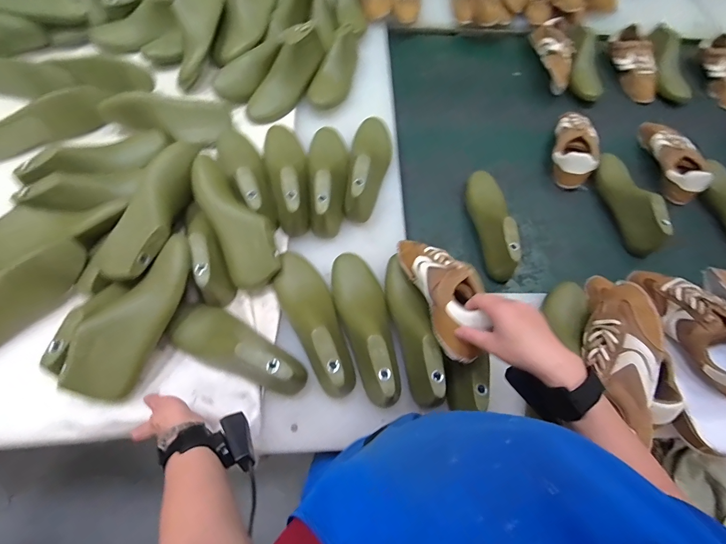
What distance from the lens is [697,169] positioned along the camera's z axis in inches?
31.54

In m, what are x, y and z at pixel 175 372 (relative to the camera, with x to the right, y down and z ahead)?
(-0.297, 0.159, 0.552)

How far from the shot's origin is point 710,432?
486 millimetres

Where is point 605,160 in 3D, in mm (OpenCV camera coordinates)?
(552, -256, 797)

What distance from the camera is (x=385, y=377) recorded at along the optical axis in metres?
0.481

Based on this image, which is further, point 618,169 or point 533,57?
point 533,57

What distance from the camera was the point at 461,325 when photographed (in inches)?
17.34

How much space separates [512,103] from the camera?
2.916ft

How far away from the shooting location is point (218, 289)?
57.2 centimetres

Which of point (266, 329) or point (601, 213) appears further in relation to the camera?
point (601, 213)

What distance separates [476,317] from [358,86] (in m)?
0.685

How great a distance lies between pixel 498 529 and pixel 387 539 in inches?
2.30

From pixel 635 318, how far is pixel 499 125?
0.569 m

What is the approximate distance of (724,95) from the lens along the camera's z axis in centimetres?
98.4

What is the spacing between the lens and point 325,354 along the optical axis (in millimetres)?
489

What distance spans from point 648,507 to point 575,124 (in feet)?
2.805

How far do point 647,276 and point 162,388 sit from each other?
2.717ft

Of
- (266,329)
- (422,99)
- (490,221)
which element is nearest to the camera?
(266,329)

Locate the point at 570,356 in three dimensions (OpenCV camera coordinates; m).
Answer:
(0.222, 0.090, 0.375)

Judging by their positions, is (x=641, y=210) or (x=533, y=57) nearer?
(x=641, y=210)

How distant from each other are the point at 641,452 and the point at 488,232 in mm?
418

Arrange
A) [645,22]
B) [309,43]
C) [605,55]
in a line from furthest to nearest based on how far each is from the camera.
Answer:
[645,22], [605,55], [309,43]

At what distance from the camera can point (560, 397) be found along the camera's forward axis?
1.173 ft
